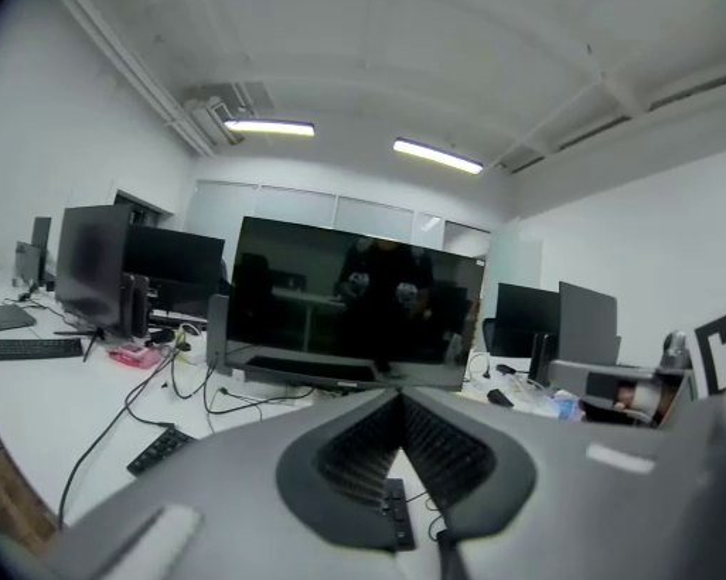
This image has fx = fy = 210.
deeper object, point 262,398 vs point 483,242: Point 483,242
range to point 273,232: 0.46 m
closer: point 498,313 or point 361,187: Point 498,313
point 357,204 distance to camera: 2.95 m
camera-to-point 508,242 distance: 2.68 m
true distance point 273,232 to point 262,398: 0.43 m
